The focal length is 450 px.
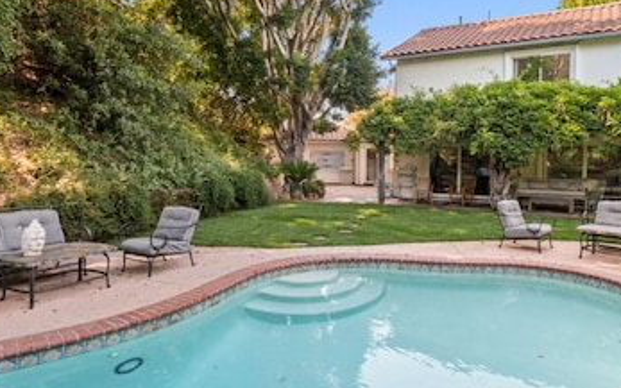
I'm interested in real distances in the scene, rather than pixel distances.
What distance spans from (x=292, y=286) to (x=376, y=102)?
35.5 ft

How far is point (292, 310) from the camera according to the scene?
6572mm

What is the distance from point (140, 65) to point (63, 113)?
2.09m

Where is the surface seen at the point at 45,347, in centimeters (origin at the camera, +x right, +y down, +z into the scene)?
(-260, 149, 496)

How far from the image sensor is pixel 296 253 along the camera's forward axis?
343 inches

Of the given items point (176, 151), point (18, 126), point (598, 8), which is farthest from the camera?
point (598, 8)

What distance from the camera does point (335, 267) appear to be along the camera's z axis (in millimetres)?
8292

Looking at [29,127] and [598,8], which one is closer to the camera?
[29,127]

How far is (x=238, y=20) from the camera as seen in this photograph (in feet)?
56.2

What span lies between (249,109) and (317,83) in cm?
357

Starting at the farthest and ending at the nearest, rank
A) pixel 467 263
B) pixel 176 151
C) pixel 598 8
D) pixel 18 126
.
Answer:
pixel 598 8 > pixel 176 151 > pixel 18 126 > pixel 467 263

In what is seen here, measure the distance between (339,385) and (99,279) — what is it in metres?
4.44

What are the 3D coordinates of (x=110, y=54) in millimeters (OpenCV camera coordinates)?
(-4793, -3428, 11115)

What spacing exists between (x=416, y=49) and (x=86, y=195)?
43.4 feet

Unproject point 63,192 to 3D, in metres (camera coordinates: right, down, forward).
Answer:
(-4.35, -0.09, 8.54)

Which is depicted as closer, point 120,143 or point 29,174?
point 29,174

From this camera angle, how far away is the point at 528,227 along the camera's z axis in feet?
29.5

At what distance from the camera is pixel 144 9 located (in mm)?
16596

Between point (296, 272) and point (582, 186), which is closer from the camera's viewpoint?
point (296, 272)

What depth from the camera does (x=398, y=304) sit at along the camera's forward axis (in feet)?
22.4

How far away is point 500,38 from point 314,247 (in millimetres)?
11303

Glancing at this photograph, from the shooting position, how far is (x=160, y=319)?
19.1 feet

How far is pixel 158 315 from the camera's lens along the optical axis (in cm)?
579
